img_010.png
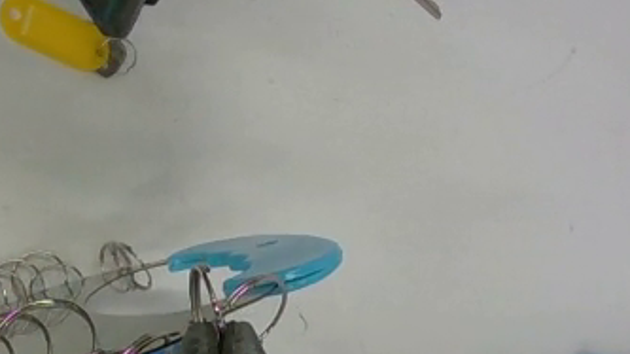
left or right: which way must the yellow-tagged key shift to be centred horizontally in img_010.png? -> Right.
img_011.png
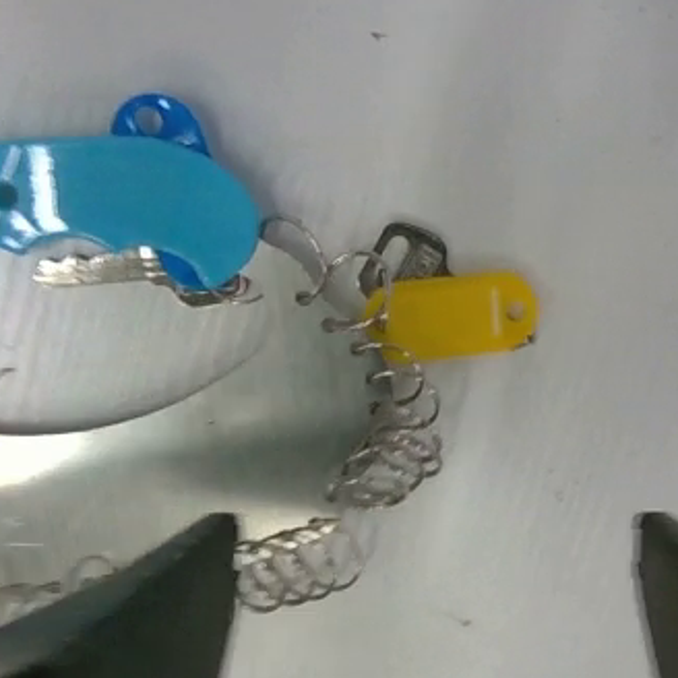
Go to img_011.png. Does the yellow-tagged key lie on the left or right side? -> Right.
